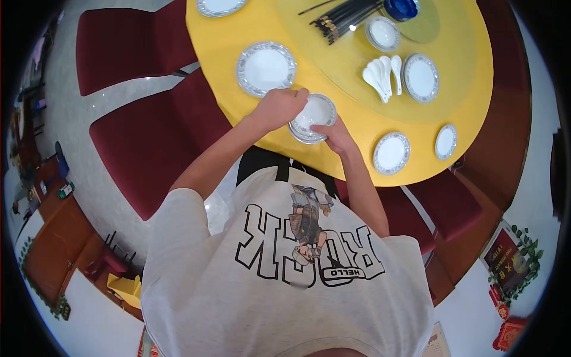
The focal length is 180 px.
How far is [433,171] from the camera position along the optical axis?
2.189 ft

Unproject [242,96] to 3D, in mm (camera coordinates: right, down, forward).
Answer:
(-131, -236, 499)

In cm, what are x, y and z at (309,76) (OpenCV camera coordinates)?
(7.0, -31.0, 51.2)

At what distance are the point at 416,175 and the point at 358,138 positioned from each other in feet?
1.17

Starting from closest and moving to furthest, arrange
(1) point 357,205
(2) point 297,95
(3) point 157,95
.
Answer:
(2) point 297,95
(1) point 357,205
(3) point 157,95

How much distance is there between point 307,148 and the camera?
1.966ft

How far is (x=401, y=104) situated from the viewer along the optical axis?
21.24 inches

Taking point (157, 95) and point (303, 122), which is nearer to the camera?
point (303, 122)

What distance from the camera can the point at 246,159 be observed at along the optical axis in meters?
0.70

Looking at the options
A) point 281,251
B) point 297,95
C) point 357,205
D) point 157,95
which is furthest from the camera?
point 157,95

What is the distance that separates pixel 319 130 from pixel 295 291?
358 mm

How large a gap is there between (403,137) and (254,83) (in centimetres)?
55.5

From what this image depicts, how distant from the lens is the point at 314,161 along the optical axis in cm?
61.5

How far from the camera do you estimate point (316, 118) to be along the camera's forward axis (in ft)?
1.40

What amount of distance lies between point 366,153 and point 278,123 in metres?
0.39

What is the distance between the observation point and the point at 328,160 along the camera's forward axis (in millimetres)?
626

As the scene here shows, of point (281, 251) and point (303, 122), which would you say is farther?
point (303, 122)

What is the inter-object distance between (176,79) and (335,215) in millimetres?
1509

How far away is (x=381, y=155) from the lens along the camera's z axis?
0.61 metres

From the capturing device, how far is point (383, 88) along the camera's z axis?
478mm

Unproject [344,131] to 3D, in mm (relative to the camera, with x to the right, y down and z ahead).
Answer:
(141, -107, 428)

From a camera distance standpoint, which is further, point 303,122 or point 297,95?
point 303,122

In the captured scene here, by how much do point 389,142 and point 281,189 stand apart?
0.47 m
